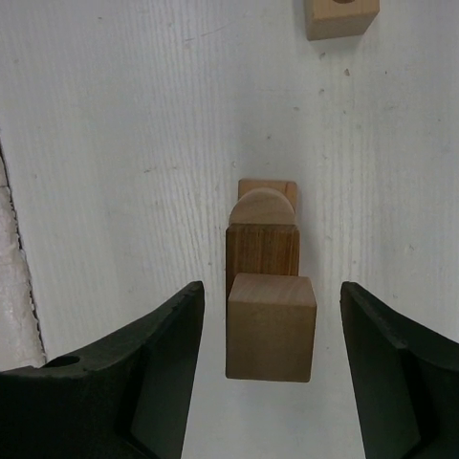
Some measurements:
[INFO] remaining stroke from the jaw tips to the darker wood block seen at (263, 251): 1 cm
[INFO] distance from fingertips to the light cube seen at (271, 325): 3 cm
